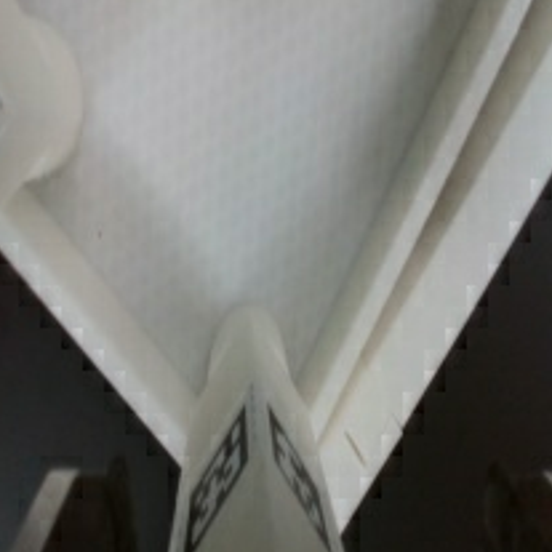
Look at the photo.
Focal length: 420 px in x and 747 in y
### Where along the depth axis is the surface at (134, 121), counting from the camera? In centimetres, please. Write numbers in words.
Seventeen centimetres

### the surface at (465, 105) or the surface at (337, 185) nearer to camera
The surface at (465, 105)

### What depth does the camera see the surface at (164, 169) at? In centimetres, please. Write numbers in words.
Seventeen centimetres

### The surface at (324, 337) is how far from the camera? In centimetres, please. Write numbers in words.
Eighteen centimetres

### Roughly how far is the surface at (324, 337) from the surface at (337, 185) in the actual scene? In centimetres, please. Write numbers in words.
Four centimetres

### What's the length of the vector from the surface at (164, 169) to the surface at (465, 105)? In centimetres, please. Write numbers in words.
Twelve centimetres

